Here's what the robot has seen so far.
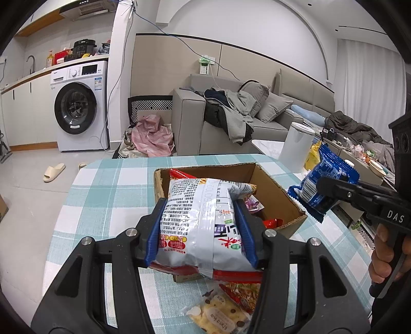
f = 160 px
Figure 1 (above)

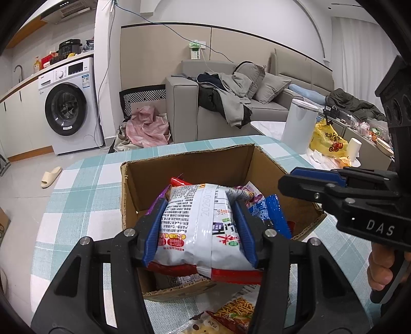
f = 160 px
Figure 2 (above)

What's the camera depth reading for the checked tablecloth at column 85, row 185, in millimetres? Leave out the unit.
353
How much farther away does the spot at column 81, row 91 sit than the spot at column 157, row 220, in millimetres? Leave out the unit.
1051
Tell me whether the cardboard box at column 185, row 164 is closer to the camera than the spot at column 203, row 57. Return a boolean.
True
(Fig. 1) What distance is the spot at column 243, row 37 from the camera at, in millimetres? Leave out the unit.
2202
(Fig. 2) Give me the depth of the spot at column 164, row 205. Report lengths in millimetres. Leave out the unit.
107
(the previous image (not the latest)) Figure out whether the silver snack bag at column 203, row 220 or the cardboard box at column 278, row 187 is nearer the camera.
silver snack bag
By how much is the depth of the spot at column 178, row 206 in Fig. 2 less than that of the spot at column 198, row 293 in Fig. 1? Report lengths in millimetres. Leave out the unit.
109
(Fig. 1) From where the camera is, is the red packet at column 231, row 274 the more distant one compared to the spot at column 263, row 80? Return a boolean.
False
